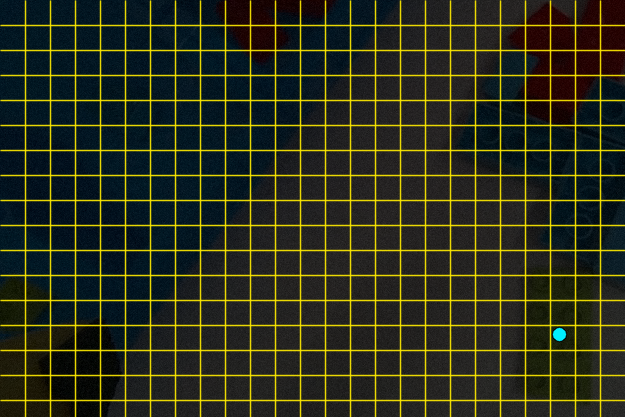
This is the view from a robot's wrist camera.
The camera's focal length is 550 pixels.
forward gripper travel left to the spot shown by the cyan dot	14cm.
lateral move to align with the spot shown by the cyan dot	9cm to the right.
